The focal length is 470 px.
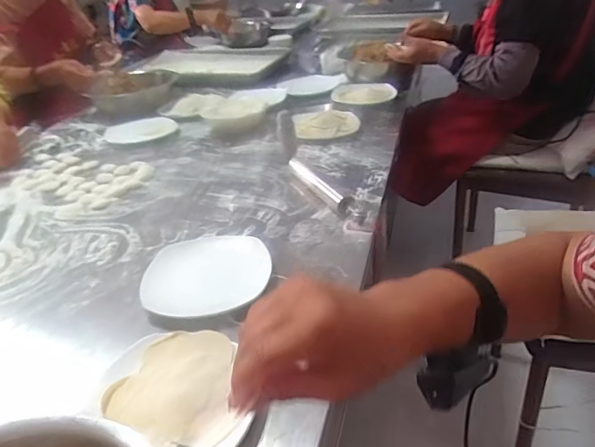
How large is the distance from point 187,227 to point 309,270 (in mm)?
250

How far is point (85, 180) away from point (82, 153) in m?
0.181

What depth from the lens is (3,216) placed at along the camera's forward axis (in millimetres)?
888

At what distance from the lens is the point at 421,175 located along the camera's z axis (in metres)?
1.493

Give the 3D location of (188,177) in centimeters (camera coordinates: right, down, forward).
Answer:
(-22.8, -9.6, 97.6)

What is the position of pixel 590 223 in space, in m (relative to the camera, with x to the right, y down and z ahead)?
(0.628, 0.001, 0.998)

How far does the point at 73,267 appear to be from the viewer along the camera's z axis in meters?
0.735

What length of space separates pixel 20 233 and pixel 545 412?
1027 millimetres

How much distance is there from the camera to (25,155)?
1.144 m

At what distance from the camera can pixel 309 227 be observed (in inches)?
30.66

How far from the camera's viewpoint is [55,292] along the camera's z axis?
68.4cm

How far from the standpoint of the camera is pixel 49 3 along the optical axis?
4.563 ft

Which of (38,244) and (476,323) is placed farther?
(38,244)

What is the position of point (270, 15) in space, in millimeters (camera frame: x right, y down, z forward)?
(-150, -1157, 2587)

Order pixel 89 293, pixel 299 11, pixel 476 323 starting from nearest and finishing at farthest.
pixel 476 323 → pixel 89 293 → pixel 299 11

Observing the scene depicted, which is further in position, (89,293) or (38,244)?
(38,244)

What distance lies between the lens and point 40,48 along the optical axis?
4.783 ft

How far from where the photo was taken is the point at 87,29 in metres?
1.583

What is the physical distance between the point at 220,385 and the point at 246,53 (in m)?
1.653

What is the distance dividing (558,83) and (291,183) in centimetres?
88.0

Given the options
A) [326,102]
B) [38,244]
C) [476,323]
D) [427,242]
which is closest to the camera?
[476,323]

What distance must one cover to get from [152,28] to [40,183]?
1.164 m

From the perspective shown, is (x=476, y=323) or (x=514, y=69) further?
(x=514, y=69)
